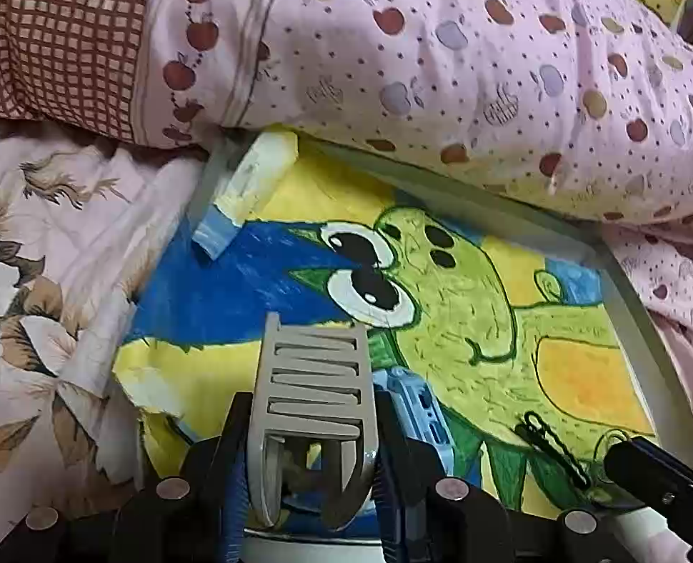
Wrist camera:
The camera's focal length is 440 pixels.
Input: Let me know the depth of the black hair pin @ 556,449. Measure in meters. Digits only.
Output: 0.208
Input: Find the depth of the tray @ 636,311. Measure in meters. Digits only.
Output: 0.317
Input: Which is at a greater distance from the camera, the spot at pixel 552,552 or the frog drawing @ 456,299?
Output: frog drawing @ 456,299
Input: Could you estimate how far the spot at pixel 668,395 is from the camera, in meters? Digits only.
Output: 0.265
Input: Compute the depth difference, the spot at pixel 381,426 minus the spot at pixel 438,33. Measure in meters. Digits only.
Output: -0.112
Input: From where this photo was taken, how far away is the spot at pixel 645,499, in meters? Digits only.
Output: 0.138
